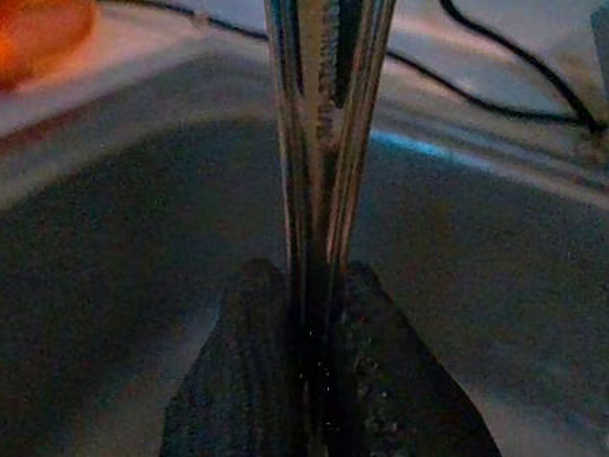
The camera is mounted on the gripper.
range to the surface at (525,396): 0.326 meters
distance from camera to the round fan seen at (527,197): no round fan in this image
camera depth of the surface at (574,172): 0.315 meters
